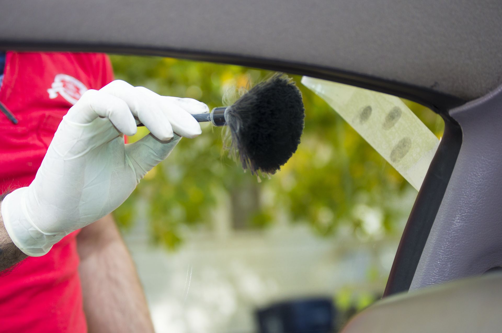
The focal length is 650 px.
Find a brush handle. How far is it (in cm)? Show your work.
Position in the image: (209, 117)
Endpoints: (137, 124), (224, 115)
Size in pixels = √((224 - 137)² + (124 - 115)²) = 87 px
True size ≈ 7.5 cm
Distance from the camera = focal length · true size / size in pixels = 650 · 7.5 / 87 = 56.0 cm
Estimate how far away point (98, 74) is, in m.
0.758
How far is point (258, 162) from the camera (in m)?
0.565
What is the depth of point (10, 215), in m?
0.568
